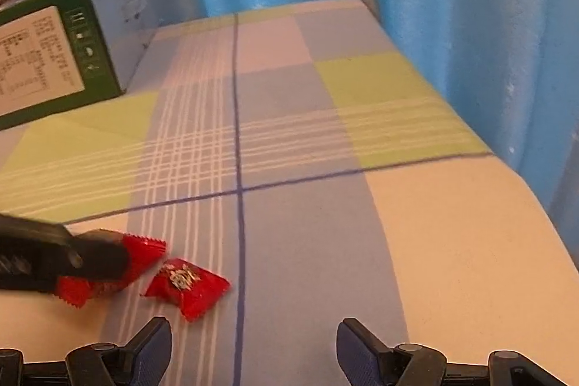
- If the length of the green box at (63, 46) is found by multiplying the length of the smaller red candy at (180, 283) by some factor, would a factor smaller than 1 be wrong?
- yes
- If a list named the green box at (63, 46) as the bulky one and the smaller red candy at (180, 283) as the compact one, would the list contain an error?
- no
- To centre the green box at (63, 46) in the shot, which way should the camera pan, right or left?
- left
